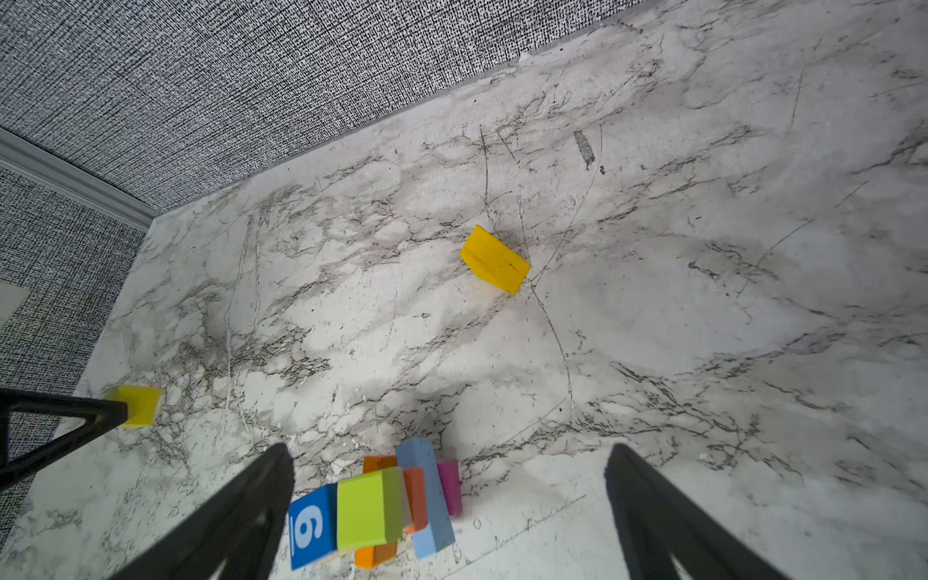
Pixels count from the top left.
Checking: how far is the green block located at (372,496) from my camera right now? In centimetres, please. 16.7 cm
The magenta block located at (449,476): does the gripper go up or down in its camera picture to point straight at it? down
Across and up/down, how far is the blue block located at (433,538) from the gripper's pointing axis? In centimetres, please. left 0.8 cm, down 12.4 cm
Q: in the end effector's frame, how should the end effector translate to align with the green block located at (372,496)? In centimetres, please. left 3.9 cm, down 8.1 cm
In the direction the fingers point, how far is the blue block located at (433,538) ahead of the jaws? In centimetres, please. 4.4 cm
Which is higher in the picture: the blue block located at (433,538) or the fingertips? the fingertips
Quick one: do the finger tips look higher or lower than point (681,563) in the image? higher
